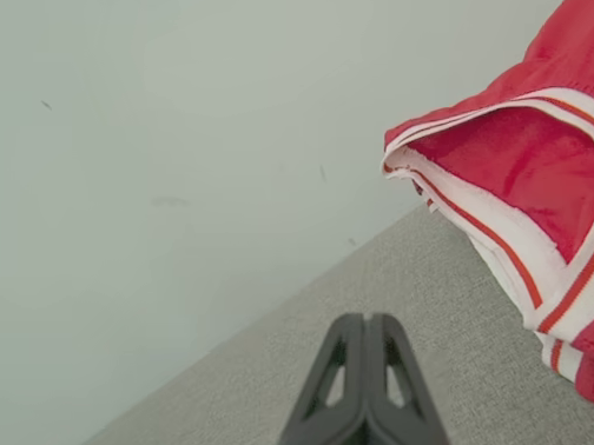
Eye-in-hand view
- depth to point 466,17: 61 centimetres.
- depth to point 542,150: 24 centimetres.
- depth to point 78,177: 71 centimetres.
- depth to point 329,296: 40 centimetres.
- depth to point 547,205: 23 centimetres.
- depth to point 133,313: 77 centimetres.
